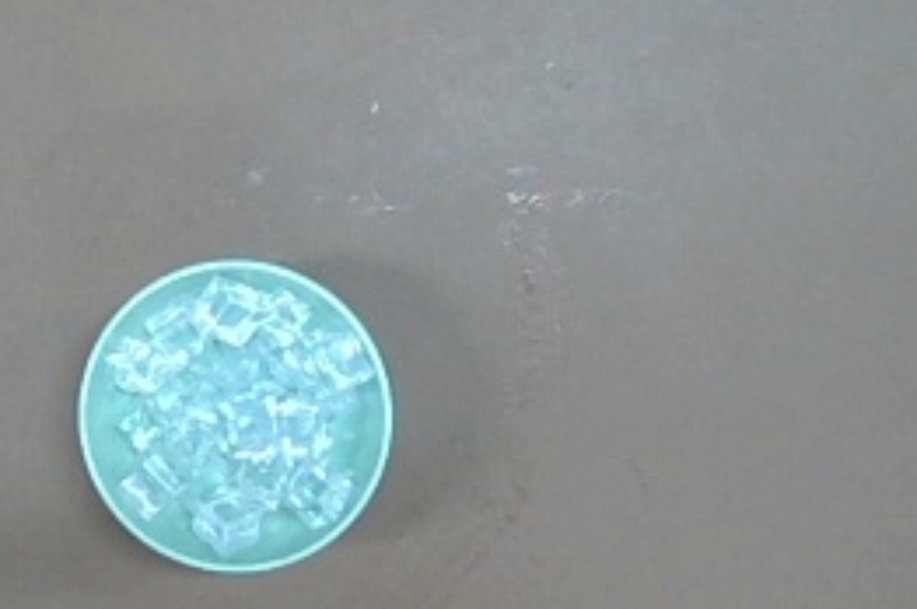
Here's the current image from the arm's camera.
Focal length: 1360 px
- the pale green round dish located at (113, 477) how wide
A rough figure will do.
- 14 centimetres.
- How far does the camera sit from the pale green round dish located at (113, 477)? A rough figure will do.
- 59 centimetres.
